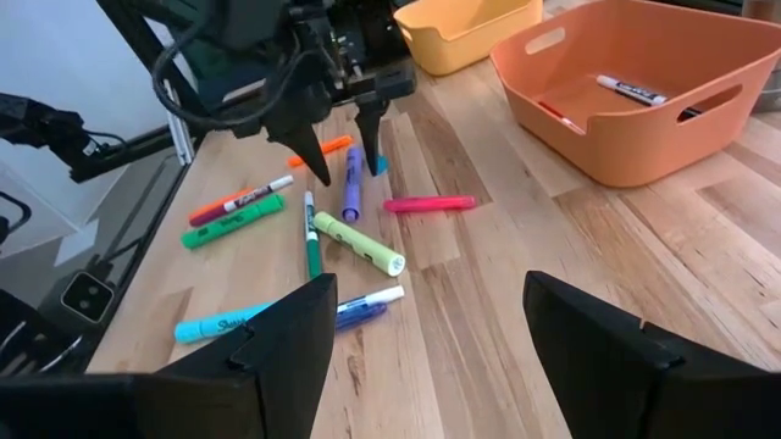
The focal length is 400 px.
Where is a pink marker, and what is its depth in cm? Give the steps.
Pixel: (461, 201)
Endpoints: (383, 206), (475, 201)
Size in pixels = √((475 − 383)² + (206 − 201)²) = 92 px
Real size ≈ 8.8 cm
Depth = focal length × real size / size in pixels = 400 × 8.8 / 92 = 38.3 cm
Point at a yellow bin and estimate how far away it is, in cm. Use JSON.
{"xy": [437, 31], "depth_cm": 52.7}
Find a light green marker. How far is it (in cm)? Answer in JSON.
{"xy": [388, 261], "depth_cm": 32.1}
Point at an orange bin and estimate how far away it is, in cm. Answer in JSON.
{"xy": [698, 55], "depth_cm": 33.5}
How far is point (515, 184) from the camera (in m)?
0.361
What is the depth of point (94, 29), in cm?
284.7
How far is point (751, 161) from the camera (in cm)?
29.5
